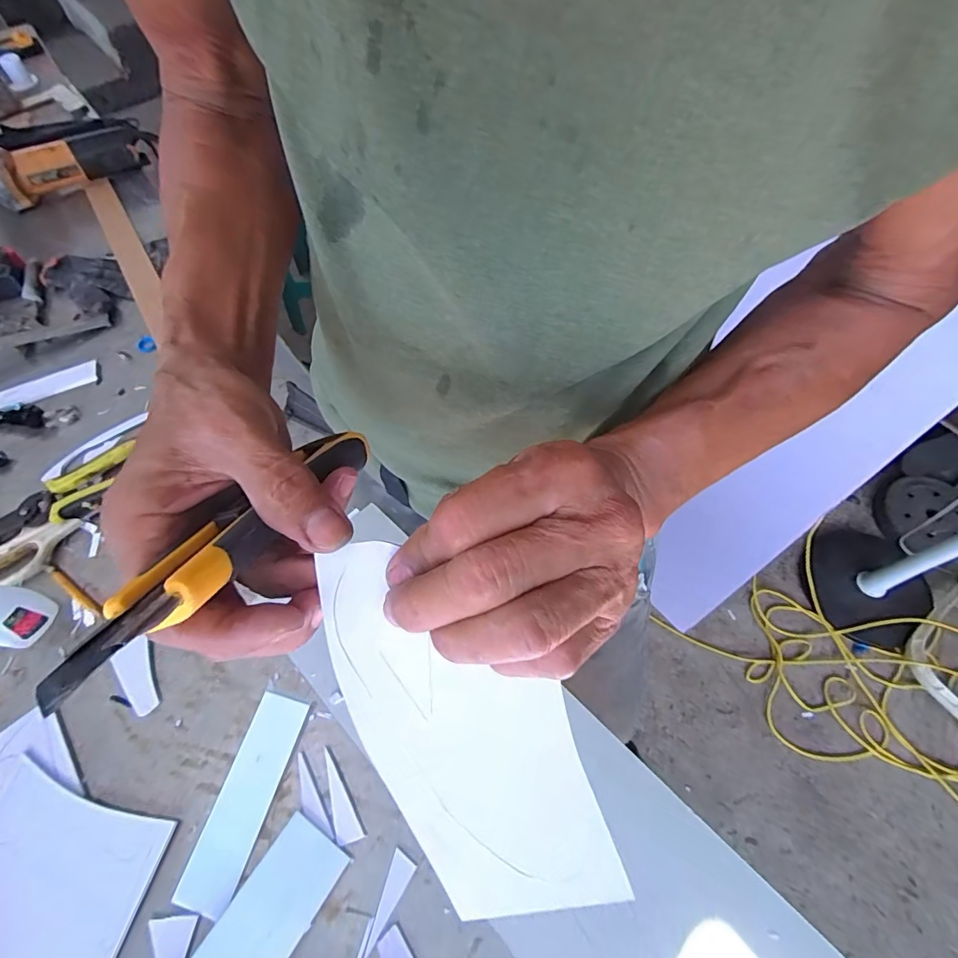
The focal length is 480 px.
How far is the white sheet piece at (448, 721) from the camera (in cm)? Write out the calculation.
Endpoints: (386, 542), (520, 916)
True size: about 15.0 cm
Size in the image = sqrt((520 - 386)^2 + (916 - 542)^2) = 397 px
Depth = focal length * true size / size in the image = 480 * 15.0 / 397 = 18.1 cm
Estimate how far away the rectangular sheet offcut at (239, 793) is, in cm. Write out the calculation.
Endpoints: (288, 697), (195, 913)
True size: about 16.8 cm
Size in the image = sqrt((288 - 195)^2 + (913 - 697)^2) = 235 px
Depth = focal length * true size / size in the image = 480 * 16.8 / 235 = 34.3 cm
